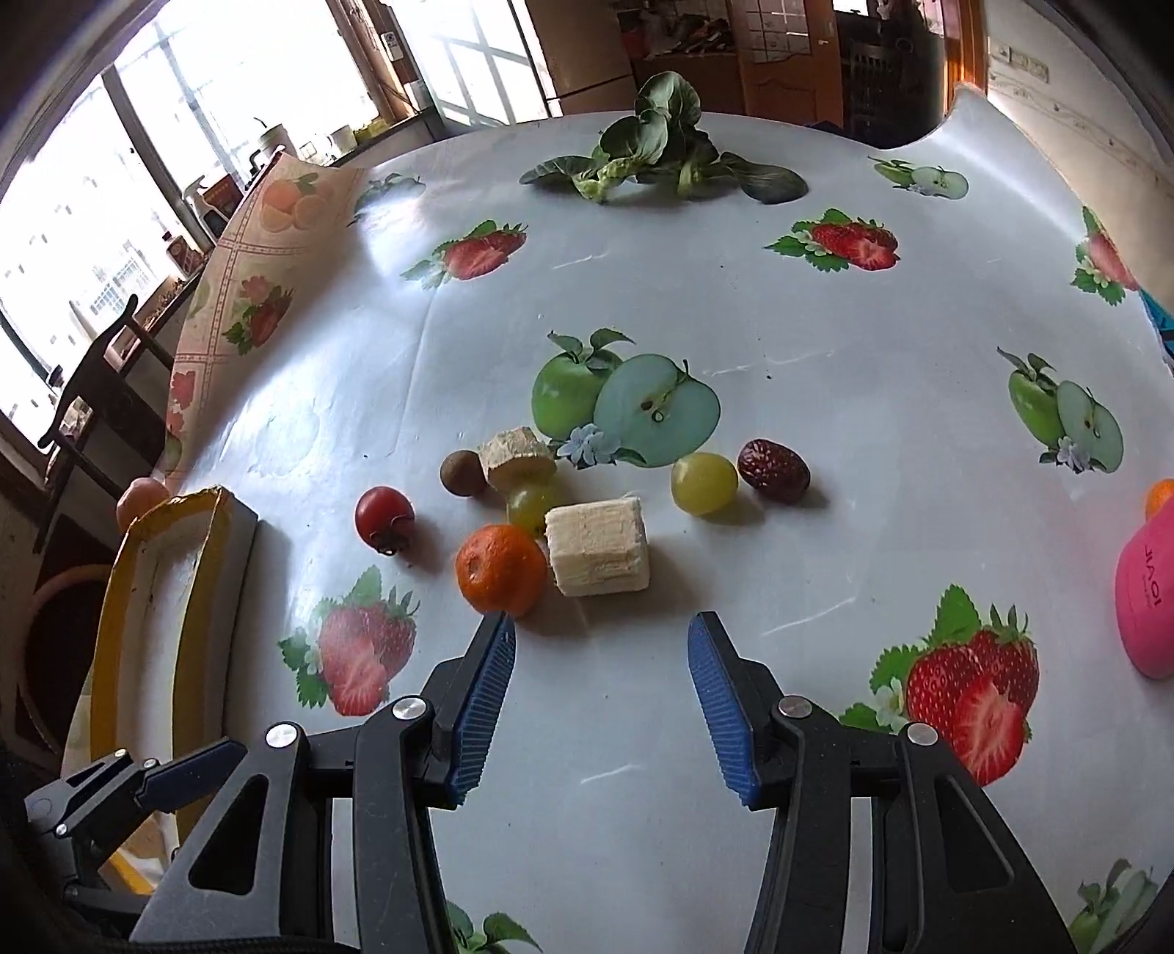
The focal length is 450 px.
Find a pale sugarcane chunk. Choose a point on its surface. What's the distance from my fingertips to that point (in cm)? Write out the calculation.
Where the fingertips would meet: pixel (602, 628), depth ≈ 12.9 cm
Pale sugarcane chunk: pixel (596, 541), depth ≈ 15.2 cm
Ahead = object depth - fingertip depth = 15.2 - 12.9 = 2.3 cm
Right of the fingertips ≈ -0.2 cm
Down from the fingertips ≈ -2.4 cm
Total distance = √(ahead² + right² + down²) = √(2.3² + (-0.2)² + (-2.4)²) = 3.3 cm
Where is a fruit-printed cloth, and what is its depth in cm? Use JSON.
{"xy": [287, 223], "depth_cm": 33.4}
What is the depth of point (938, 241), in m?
0.21
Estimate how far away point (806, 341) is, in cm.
20.2
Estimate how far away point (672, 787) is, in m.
0.13
